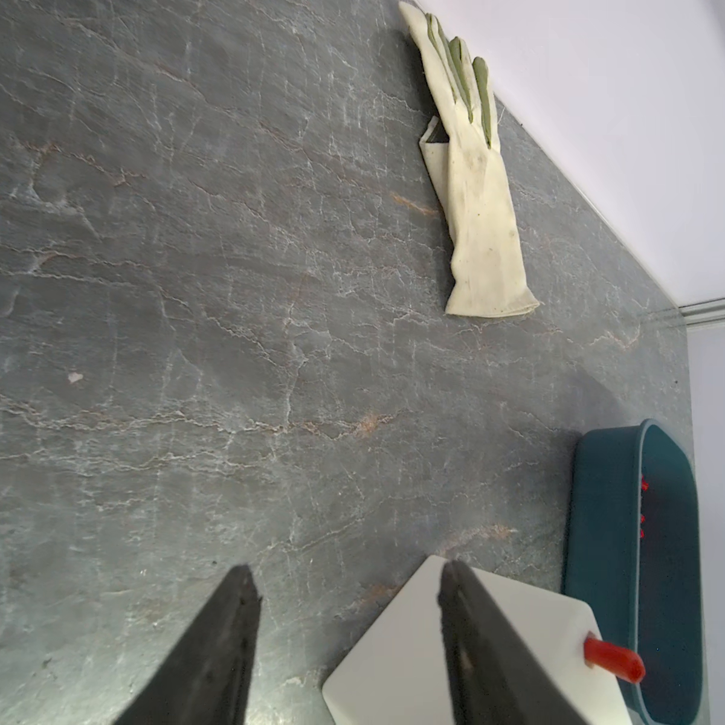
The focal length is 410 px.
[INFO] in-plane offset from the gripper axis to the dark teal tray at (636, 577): 241 millimetres to the right, then 213 millimetres down
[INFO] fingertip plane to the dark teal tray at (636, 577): 159 millimetres
